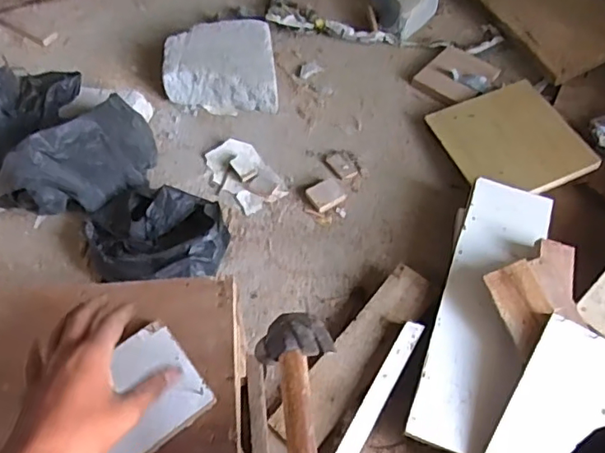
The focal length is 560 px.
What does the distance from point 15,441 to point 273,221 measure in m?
0.559

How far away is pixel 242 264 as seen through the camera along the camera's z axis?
86.0cm

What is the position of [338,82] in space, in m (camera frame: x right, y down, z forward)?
(0.069, -0.274, 1.071)

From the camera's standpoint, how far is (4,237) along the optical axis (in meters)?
0.882

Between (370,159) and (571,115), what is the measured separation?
37.1 cm

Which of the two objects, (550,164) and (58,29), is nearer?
(550,164)

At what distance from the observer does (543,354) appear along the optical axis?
675mm

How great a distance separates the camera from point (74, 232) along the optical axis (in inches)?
35.12

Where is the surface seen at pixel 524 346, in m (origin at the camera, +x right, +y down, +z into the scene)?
(0.272, 0.147, 0.689)

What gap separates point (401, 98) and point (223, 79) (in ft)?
1.067

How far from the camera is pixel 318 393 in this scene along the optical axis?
28.77 inches

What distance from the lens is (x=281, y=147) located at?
98.2 cm

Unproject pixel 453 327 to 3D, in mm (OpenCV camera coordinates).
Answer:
(198, 133, 739)

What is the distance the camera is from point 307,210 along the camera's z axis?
2.996ft

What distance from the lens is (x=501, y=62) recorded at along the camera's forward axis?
109.8 cm

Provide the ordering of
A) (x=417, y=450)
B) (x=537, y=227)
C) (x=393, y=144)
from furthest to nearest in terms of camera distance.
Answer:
(x=393, y=144) → (x=537, y=227) → (x=417, y=450)

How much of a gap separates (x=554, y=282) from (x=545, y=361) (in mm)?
110

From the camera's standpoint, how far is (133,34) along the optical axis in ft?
3.804

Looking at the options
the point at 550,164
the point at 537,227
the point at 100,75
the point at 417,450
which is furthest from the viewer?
the point at 100,75

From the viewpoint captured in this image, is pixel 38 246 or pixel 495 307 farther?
pixel 38 246

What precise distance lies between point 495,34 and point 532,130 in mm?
298

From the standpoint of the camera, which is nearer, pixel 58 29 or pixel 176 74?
pixel 176 74

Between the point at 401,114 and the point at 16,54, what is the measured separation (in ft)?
2.474
